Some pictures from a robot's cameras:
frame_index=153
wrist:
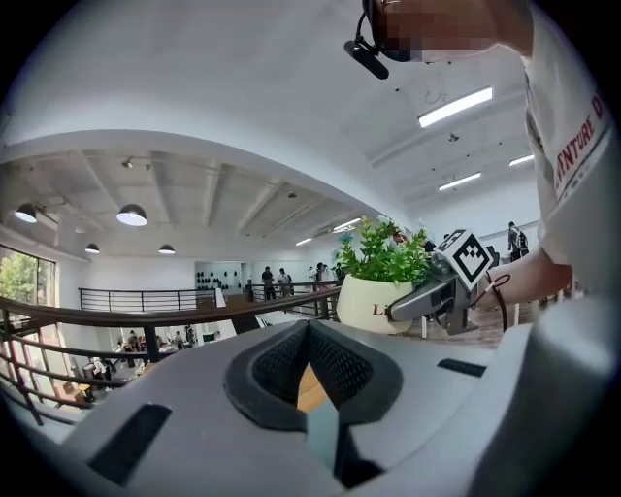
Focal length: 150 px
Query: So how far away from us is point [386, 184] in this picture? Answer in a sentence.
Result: The depth is 338 cm.
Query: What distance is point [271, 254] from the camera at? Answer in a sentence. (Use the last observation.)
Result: Point [271, 254] sits about 643 cm away.
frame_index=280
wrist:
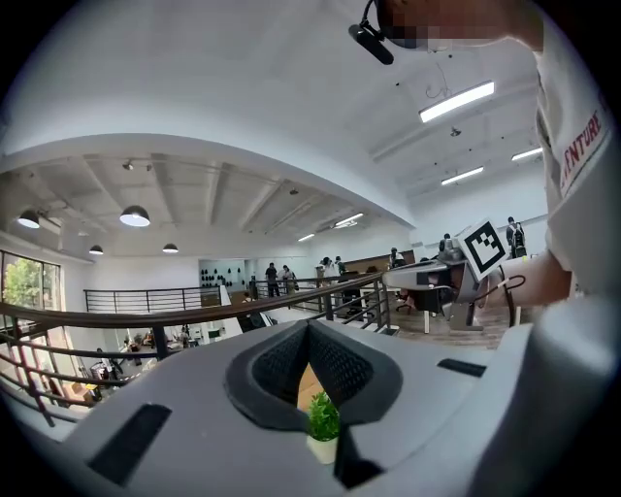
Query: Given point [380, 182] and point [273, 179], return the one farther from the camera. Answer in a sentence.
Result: Point [273, 179] is deeper.
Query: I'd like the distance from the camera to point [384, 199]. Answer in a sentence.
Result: The camera is 272 cm from point [384, 199].
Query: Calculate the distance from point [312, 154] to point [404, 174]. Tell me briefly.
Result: 348 cm or so.
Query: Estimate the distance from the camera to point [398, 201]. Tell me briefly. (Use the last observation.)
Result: Looks like 341 cm.
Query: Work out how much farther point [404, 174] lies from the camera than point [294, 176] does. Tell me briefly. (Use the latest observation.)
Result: Something like 207 cm.
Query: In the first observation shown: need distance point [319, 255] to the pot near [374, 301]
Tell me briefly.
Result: Just about 605 cm.
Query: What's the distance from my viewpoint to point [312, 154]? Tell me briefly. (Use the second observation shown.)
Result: Looks like 154 cm.
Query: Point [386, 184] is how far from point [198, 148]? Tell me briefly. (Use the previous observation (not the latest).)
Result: 395 cm
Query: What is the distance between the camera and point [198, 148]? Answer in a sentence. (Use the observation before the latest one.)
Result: It's about 83 cm away.
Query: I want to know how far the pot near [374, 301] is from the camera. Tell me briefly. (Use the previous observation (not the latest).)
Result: Looks like 19 cm.
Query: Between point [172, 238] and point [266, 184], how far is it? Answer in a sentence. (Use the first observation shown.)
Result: They're about 443 cm apart.
